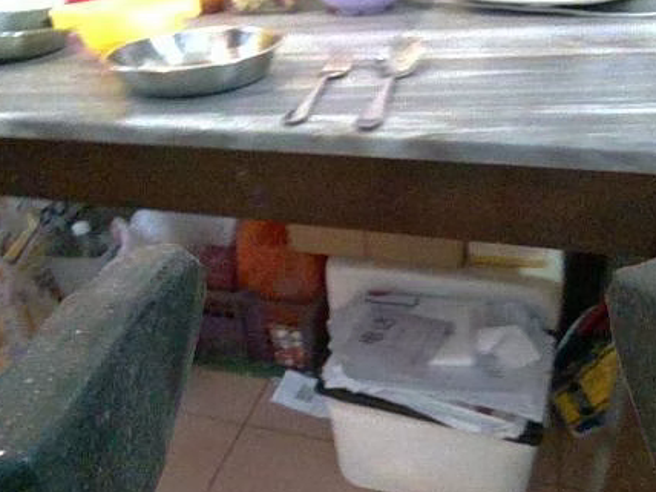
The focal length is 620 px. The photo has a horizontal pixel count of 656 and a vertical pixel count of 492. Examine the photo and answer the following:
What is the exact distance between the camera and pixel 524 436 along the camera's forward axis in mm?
806

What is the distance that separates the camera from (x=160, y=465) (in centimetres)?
8.3

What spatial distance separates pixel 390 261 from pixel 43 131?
647 millimetres

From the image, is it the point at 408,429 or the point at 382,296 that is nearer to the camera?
the point at 408,429

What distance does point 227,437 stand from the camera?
45.10 inches

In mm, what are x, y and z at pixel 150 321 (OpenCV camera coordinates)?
(-22, 9, 78)

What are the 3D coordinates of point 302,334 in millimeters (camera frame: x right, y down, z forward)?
(-48, 168, 1185)

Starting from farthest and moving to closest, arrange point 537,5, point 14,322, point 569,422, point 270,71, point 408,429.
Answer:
point 14,322
point 569,422
point 408,429
point 537,5
point 270,71

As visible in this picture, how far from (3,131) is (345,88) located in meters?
0.29

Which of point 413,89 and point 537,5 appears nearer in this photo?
point 413,89

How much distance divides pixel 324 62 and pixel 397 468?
2.112 ft

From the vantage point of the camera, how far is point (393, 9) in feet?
2.64

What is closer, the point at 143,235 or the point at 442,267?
the point at 442,267

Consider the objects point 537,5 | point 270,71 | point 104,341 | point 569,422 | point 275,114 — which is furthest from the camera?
point 569,422

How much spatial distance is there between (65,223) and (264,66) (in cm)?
88.0

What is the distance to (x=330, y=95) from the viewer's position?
50.8 cm

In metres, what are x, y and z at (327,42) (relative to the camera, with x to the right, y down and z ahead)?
(-0.001, -0.220, 0.670)

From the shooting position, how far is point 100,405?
6.6 centimetres

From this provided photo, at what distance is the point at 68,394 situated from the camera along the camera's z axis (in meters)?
0.06

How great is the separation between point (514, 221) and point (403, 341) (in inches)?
20.12

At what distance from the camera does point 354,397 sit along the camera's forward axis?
0.89 m

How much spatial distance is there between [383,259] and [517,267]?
0.723ft

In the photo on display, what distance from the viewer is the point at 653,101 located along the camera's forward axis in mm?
444
